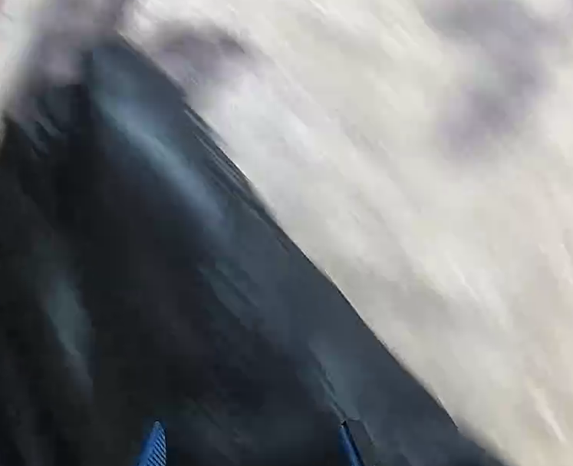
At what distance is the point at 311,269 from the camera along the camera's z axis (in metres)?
0.187

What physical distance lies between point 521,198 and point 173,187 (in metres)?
0.141

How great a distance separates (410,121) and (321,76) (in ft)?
0.135

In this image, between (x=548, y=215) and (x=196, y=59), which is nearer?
(x=548, y=215)

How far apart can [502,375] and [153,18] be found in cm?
22.6

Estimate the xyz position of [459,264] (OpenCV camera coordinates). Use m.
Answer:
(0.062, 0.010, 0.165)

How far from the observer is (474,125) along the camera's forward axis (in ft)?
0.545

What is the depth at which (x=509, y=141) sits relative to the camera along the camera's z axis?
16.1cm

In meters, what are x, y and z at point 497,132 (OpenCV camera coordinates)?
(0.076, -0.039, 0.163)

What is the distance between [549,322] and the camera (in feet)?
0.493

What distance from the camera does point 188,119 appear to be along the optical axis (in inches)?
8.41

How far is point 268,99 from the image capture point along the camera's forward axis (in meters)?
0.199

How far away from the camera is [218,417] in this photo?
0.182 meters

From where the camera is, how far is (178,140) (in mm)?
214

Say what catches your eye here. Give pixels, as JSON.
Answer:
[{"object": "jacket", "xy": [138, 289]}]

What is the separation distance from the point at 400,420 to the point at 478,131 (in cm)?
10.9
